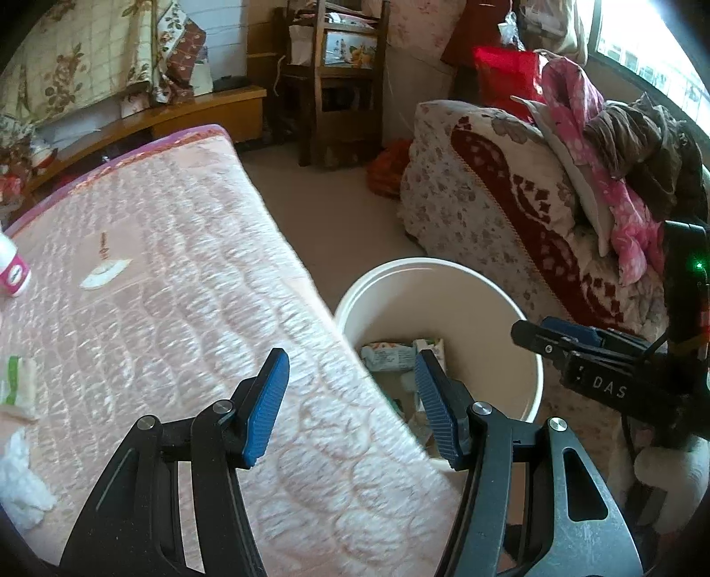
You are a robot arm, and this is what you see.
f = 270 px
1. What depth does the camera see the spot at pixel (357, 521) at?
About 10.5cm from the camera.
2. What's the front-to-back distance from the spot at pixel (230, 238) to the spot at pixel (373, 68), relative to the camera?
Around 76.6cm, I think.
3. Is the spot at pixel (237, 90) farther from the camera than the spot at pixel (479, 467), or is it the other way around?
the spot at pixel (237, 90)
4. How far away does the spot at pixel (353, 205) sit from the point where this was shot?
Its depth is about 105.8cm.
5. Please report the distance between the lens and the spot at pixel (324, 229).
95.4cm, roughly.
